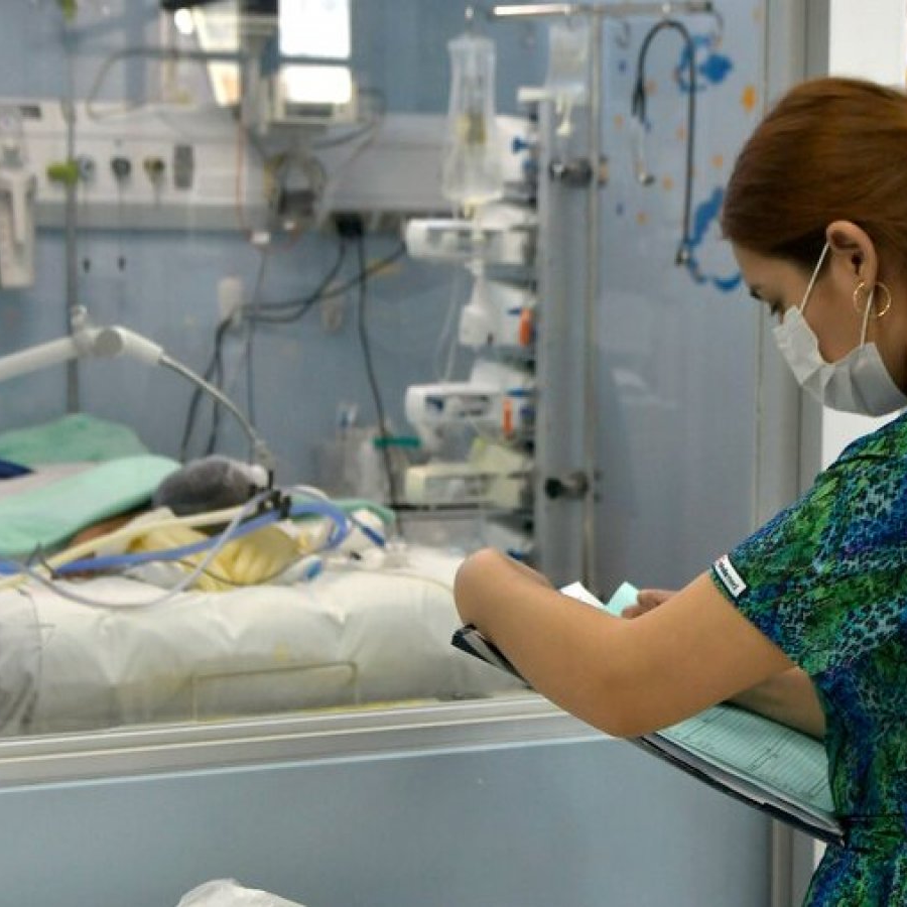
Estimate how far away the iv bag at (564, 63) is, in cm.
324.6
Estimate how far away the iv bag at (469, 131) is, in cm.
328.5
